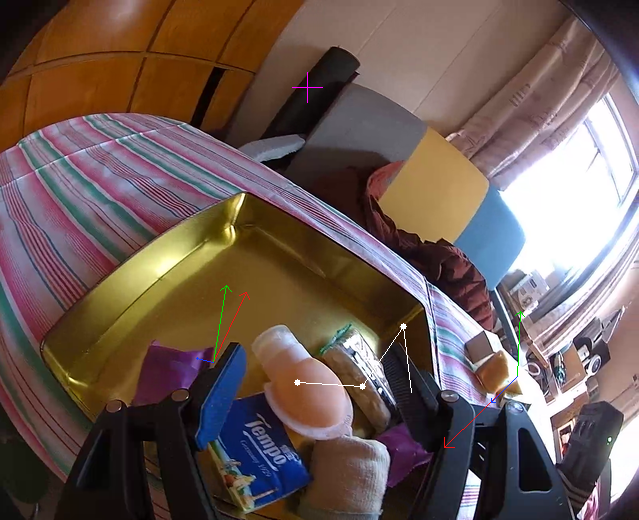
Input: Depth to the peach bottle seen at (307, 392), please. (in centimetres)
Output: 14.8 cm
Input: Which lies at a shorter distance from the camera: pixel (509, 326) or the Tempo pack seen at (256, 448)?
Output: the Tempo pack seen at (256, 448)
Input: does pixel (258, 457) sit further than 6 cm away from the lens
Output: yes
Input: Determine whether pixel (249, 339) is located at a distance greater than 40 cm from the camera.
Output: no
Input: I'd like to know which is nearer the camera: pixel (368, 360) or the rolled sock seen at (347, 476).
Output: the rolled sock seen at (347, 476)
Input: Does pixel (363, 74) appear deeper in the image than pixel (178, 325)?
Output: yes
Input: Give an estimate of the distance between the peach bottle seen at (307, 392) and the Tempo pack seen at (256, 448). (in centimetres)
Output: 5.1 cm
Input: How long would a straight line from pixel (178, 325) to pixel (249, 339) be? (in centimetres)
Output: 6.4 cm
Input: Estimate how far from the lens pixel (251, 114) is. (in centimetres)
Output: 106.8 cm
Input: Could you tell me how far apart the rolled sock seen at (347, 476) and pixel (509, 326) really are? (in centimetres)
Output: 108.5 cm
